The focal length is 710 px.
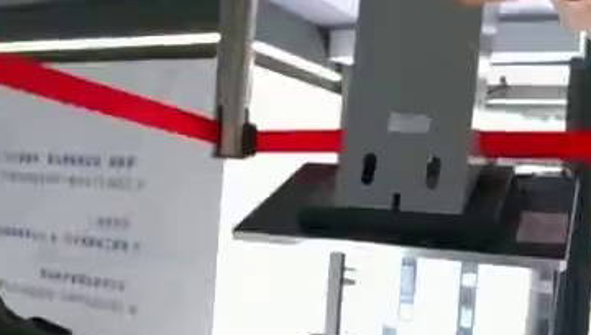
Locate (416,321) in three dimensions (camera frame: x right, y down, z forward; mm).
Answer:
(722, 918, 4145)

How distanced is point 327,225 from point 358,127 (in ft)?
0.532

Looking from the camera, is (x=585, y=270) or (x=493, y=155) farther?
(x=585, y=270)

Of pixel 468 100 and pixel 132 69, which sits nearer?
pixel 468 100

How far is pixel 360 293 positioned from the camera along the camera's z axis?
14.264 ft

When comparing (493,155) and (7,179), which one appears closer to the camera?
(493,155)

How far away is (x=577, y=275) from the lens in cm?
341.7

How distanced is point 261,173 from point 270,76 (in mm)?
485

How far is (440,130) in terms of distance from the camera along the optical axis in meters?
1.070

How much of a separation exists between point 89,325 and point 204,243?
836 mm

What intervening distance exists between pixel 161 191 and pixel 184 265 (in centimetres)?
38.0

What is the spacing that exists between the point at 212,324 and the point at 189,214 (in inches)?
20.85

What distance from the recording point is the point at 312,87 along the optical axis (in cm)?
401.1

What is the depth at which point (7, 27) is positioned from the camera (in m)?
4.181

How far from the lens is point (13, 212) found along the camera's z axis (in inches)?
160.67

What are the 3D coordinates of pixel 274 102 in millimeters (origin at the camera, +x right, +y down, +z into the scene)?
(-88, -323, 3724)

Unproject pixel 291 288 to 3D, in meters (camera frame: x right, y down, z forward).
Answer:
(-0.013, 0.660, 3.890)

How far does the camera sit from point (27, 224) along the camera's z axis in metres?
4.028

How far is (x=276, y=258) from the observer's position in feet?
12.326

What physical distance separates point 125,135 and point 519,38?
2004 millimetres

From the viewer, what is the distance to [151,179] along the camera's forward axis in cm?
360.8
